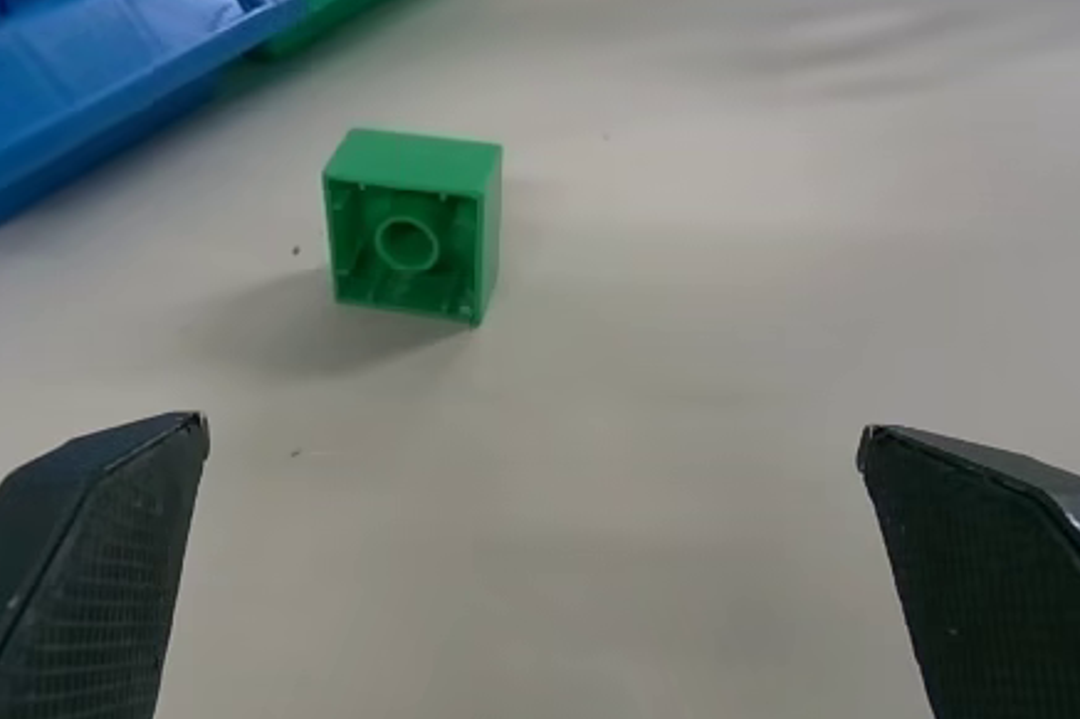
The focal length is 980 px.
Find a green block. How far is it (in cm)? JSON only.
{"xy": [411, 201], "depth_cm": 18.6}
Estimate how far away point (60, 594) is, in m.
0.067
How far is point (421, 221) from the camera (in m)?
0.188
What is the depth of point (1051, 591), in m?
0.071
